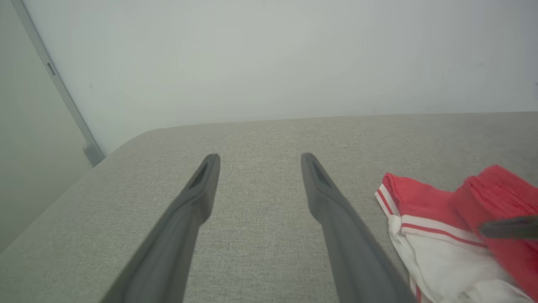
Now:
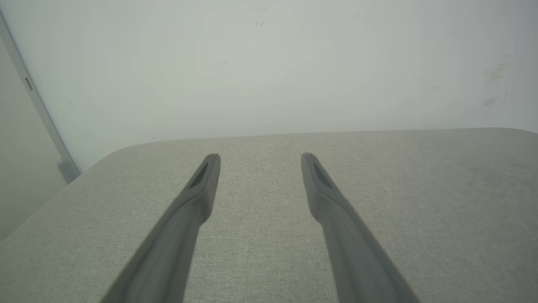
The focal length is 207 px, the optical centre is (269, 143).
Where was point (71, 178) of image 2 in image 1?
[96, 161]
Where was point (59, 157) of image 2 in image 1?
[85, 142]
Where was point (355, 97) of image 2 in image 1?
[387, 77]
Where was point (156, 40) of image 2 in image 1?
[172, 19]
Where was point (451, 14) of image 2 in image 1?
out of view
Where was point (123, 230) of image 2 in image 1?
[144, 218]
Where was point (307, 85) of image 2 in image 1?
[333, 64]
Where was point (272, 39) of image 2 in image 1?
[296, 13]
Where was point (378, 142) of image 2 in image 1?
[415, 126]
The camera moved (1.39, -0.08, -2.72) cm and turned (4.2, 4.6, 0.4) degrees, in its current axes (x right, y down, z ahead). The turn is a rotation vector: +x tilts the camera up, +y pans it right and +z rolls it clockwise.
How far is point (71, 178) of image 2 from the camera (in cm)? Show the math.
Same point in image 1: (96, 161)
Lens distortion: too large to triangulate
Depth ≈ 73.9 cm
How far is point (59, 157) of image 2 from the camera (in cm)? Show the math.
Same point in image 1: (85, 142)
Lens distortion: too large to triangulate
Depth ≈ 70.6 cm
